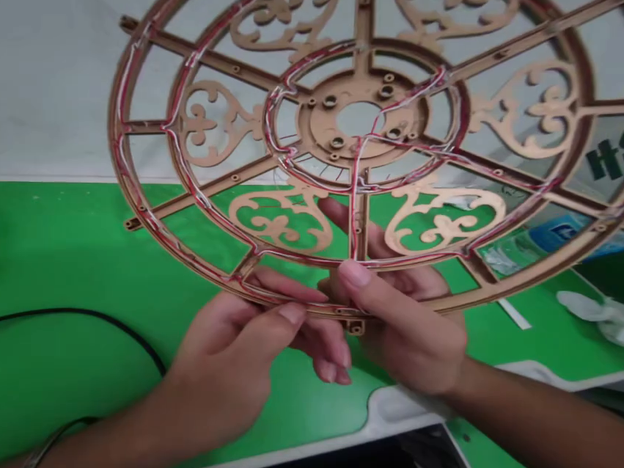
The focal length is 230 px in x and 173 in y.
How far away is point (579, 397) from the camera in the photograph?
203mm

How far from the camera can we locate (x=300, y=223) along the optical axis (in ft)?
0.386

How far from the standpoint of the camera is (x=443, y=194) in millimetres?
122

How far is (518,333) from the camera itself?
278 mm

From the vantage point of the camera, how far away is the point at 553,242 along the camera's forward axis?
11.13 inches

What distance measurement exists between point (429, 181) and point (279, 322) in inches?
4.38

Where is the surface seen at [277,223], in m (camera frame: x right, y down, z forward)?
(-0.018, -0.007, 0.117)

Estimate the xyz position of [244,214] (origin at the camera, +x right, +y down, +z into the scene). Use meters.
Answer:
(-0.035, -0.013, 0.116)

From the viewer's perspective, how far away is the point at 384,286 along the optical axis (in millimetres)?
110

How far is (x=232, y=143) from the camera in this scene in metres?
0.118

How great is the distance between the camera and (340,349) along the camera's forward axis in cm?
10.9

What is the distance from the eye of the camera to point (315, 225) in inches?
4.65

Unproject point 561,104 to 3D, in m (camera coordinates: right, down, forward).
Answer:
(0.112, -0.077, 0.126)
